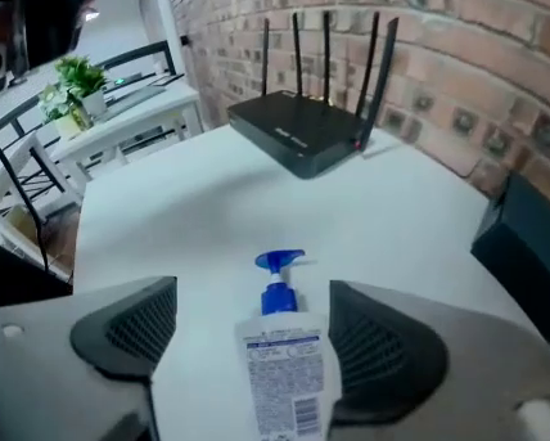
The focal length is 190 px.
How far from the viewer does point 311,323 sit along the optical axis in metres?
0.147

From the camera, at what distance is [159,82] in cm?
72.2

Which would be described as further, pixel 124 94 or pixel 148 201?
pixel 124 94

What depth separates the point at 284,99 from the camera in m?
0.366

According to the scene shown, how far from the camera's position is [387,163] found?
0.301 meters

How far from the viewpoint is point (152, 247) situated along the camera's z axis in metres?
0.216

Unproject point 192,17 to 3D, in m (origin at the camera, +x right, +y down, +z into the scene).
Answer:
(-0.498, -1.273, 0.743)

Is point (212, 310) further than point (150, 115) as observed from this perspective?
No

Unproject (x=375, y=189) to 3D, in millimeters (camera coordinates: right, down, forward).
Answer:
(147, -41, 268)

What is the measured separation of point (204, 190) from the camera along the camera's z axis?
0.273 meters

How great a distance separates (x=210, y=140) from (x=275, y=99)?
0.169m

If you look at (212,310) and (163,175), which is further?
(163,175)

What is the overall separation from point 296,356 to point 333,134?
0.918 feet

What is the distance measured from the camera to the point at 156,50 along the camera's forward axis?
90.3 centimetres

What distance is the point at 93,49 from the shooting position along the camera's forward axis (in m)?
1.916

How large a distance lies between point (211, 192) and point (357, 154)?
0.254 m

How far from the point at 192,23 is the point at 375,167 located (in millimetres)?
1468

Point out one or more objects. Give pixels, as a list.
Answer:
- bottle [287,381]
